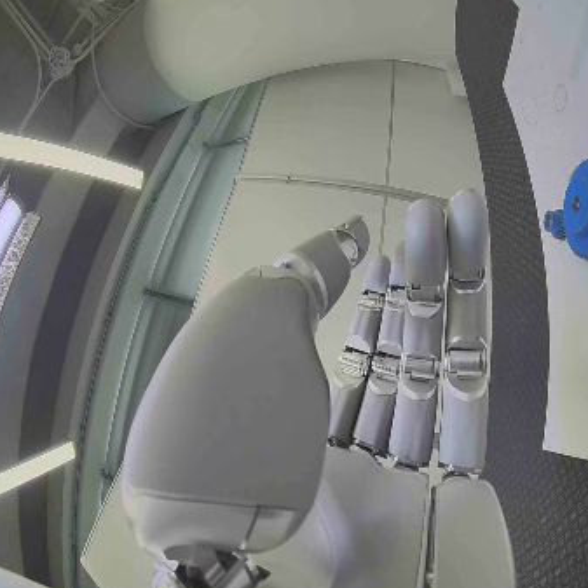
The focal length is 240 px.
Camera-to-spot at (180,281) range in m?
About 1.57 m.
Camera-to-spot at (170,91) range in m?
About 1.39 m.
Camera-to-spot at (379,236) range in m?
About 1.08 m.
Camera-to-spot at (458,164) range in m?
About 1.04 m.
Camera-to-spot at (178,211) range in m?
About 1.75 m.
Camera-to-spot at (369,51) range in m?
About 1.11 m.
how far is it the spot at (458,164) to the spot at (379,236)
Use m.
About 0.59 m.
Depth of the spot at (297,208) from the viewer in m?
About 1.25 m.
